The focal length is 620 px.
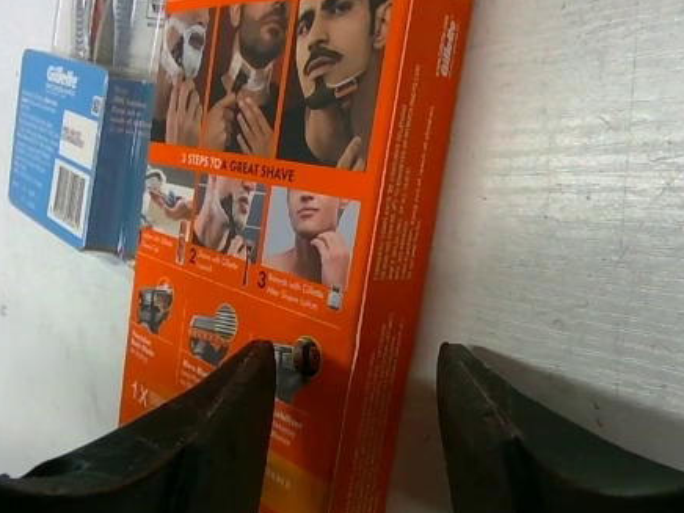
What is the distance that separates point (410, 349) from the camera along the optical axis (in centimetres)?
15.7

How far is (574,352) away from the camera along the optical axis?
0.429 ft

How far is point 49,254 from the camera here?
312 millimetres

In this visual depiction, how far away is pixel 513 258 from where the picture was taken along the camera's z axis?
14.1 centimetres

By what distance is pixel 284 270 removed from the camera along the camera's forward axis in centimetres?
15.6

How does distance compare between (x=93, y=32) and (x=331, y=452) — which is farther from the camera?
(x=93, y=32)

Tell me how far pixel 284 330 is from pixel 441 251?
1.73 inches

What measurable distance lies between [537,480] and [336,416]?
8.3 centimetres

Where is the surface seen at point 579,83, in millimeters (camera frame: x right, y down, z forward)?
(51, -37, 131)

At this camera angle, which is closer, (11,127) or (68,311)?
(68,311)

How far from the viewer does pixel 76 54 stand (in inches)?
10.04

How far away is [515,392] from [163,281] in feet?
0.41

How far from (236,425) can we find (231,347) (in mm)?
64

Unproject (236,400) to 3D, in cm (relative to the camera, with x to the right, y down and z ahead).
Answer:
(-1.8, 2.5, 10.7)

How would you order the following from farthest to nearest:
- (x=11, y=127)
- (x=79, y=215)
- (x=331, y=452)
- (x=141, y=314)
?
1. (x=11, y=127)
2. (x=79, y=215)
3. (x=141, y=314)
4. (x=331, y=452)

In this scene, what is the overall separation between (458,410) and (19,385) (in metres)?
0.30

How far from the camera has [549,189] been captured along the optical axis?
0.14 meters

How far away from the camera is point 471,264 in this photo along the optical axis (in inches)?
5.84

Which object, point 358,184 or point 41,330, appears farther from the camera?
point 41,330

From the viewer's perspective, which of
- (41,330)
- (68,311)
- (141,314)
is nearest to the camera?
(141,314)

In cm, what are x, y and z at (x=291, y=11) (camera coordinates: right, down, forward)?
(-1.3, -6.1, 15.6)

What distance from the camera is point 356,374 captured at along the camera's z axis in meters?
0.14

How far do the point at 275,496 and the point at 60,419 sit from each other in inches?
7.47
